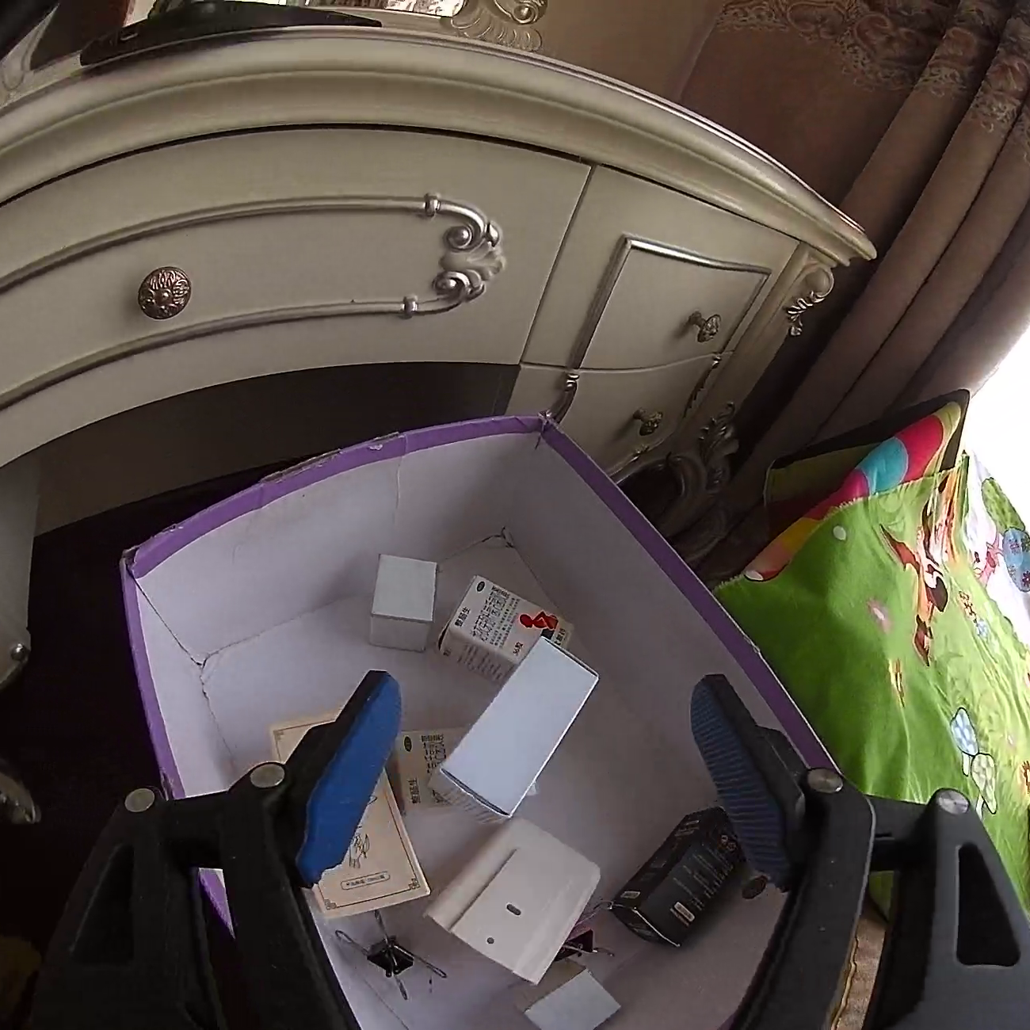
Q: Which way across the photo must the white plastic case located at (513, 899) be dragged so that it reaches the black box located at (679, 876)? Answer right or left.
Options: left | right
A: right
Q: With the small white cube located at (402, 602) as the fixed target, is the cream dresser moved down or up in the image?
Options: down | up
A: down
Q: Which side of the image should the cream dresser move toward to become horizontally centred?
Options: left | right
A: right
